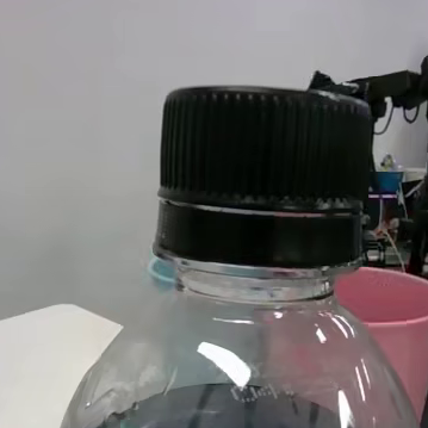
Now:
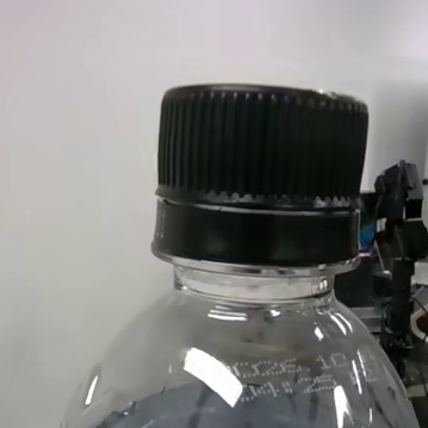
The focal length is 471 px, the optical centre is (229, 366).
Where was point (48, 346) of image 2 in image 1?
[90, 254]
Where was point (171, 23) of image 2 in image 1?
out of view
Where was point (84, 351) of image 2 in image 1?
[121, 265]
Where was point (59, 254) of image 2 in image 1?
[106, 167]
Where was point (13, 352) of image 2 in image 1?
[59, 255]
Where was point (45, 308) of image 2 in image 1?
[91, 217]
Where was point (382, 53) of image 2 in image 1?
[422, 10]
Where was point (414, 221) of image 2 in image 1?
out of view
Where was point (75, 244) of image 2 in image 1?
[122, 160]
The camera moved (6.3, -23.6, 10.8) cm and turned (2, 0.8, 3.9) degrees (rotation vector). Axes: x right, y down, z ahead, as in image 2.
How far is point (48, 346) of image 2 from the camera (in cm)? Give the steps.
In image 1: (90, 254)
Lens distortion: small
Without the rotation = (90, 254) rotated by (-2, -0.8, -3.9) degrees = (77, 281)
Shift in y = 281 - 346 = -65 px
Pixels from centre = 281 - 366 = -85 px
Depth = (focal length · move down - pixels from centre · move ahead) / shift = (471 · (-23.6) - (-85) · 10.8) / (-65) = (-11115.6 - (-918)) / (-65) = -10197.6 / (-65) = 156.9 cm
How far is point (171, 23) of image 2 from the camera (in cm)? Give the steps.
In image 1: out of view, so can't triangulate
Depth by eye ≈ 160.4 cm
